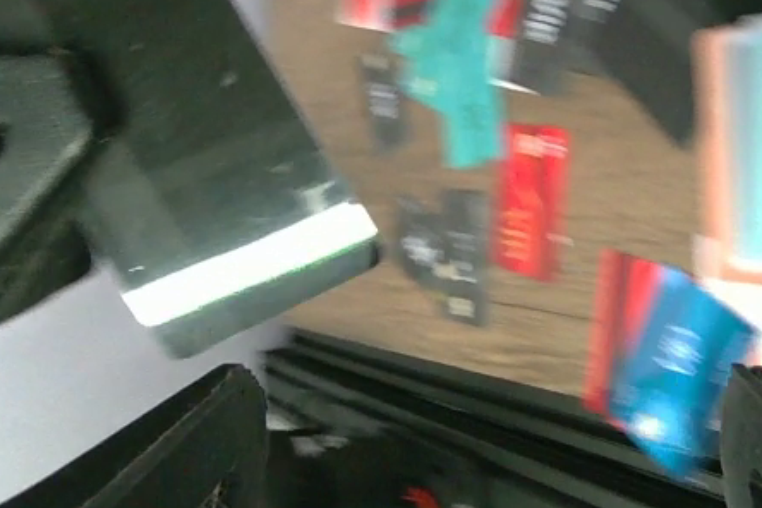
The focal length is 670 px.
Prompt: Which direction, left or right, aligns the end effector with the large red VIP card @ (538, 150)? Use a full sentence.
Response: Relative to the end effector, the large red VIP card @ (538, 150) falls on the right.

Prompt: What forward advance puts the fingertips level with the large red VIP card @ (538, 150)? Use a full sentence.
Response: The fingertips would come level with the large red VIP card @ (538, 150) after a forward move of 27.3 cm.

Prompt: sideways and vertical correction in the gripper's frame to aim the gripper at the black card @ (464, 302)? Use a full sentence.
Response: In the tool frame, pointing the fingers straight at the black card @ (464, 302) calls for a shift of 1.7 cm to the left and 19.1 cm down.

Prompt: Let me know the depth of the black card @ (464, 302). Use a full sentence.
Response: Measured from the camera, the black card @ (464, 302) is 43.2 cm away.

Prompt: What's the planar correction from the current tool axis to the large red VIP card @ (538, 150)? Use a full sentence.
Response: Aligning the claw with the large red VIP card @ (538, 150) in the tool frame takes 2.6 cm to the right and 7.9 cm down.

